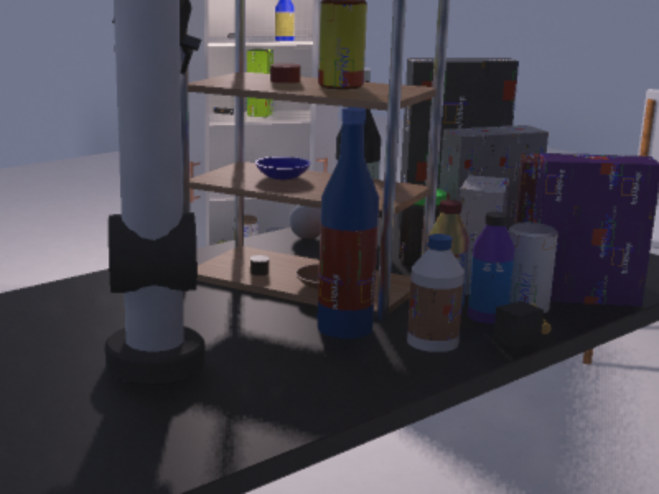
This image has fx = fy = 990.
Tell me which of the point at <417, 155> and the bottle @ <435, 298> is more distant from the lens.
That would be the point at <417, 155>.
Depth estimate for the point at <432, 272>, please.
Roughly 128 cm.
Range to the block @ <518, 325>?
It's 131 cm away.
